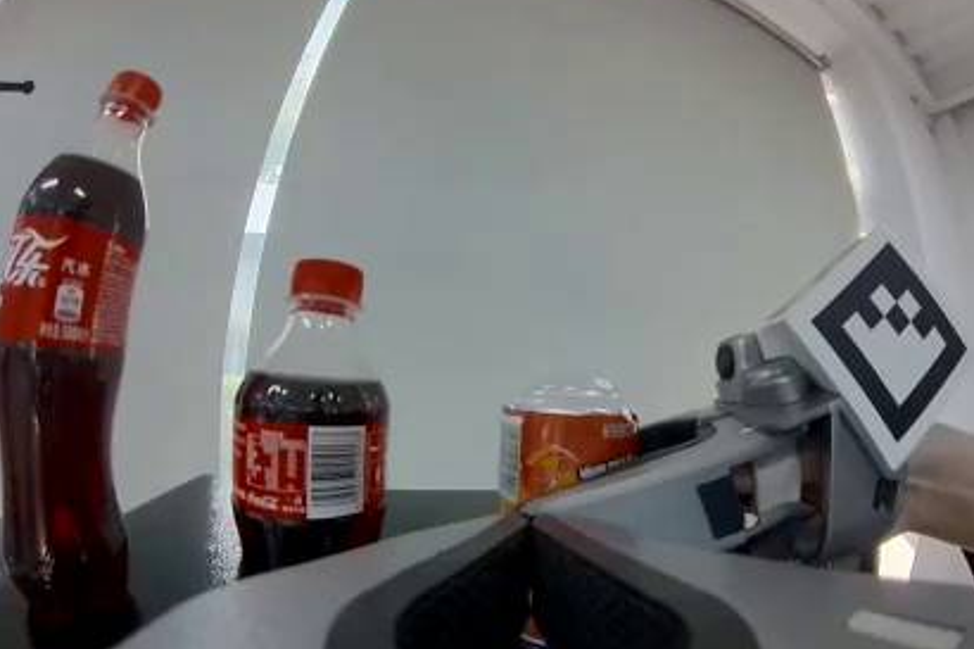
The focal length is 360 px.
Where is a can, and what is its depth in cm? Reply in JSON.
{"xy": [566, 448], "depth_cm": 13.6}
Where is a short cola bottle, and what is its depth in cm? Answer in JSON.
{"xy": [310, 443], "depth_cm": 10.4}
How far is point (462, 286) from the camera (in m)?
0.595
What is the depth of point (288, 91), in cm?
52.2
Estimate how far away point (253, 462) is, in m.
0.099
